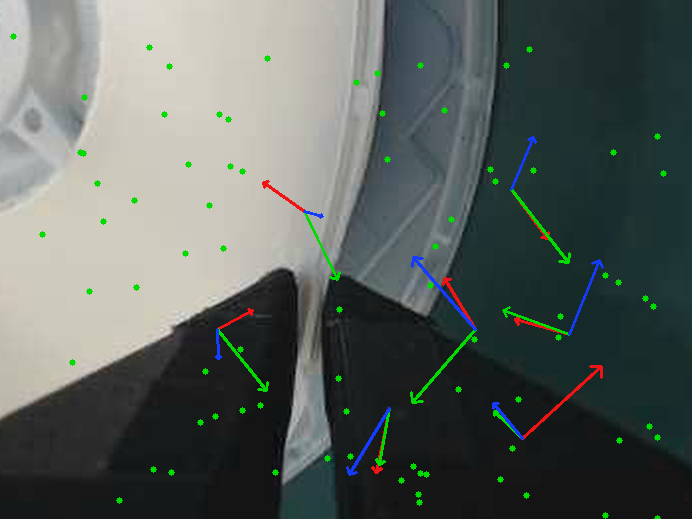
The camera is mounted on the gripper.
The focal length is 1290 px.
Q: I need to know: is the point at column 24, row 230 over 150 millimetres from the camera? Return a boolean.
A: true
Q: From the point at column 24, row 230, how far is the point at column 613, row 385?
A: ~97 millimetres
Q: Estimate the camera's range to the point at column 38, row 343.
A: ~208 millimetres
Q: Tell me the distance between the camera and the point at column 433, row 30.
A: ~178 millimetres
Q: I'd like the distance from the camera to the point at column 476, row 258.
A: ~176 millimetres
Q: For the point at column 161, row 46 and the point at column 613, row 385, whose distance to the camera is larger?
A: the point at column 161, row 46
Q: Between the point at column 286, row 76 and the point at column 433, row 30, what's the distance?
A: ~22 millimetres
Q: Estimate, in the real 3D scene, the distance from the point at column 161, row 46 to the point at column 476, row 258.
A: ~57 millimetres
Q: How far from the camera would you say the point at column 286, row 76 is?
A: ~183 millimetres
